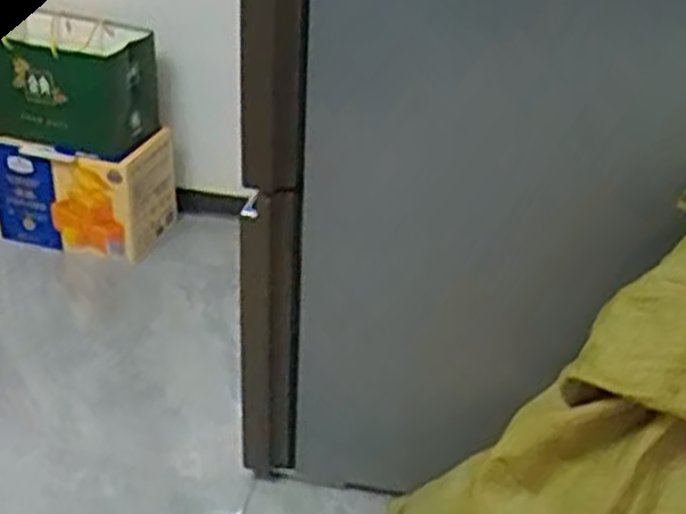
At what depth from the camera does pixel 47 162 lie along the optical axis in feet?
5.123

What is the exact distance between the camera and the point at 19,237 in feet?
5.385

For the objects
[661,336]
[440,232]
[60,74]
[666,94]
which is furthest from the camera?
[60,74]

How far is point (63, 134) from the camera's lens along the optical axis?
58.85 inches

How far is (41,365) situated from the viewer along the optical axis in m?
1.416

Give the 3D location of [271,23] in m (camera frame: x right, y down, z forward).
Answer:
(-0.069, -0.224, 0.853)

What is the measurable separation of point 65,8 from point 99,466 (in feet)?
2.580

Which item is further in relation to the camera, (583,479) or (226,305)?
(226,305)

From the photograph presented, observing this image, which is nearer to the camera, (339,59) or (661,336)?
(661,336)

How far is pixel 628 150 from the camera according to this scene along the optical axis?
0.772 meters

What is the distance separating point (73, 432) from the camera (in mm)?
1315

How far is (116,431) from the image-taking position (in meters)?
1.316

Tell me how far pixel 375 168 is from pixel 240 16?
18.24 inches

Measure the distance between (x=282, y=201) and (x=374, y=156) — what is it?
34.6cm

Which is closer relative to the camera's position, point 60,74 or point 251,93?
point 251,93

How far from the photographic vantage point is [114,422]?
52.41 inches

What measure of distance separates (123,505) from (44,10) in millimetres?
861

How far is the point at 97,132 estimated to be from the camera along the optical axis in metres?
1.486

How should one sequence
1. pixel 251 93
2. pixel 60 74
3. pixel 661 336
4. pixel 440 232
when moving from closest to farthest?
pixel 661 336
pixel 251 93
pixel 440 232
pixel 60 74

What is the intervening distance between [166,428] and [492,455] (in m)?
0.567

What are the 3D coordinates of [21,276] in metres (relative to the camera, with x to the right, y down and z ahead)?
(-0.570, 0.035, 1.593)

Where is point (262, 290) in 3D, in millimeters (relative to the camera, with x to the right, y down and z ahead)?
(-93, 39, 1025)

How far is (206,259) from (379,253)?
47.5 centimetres
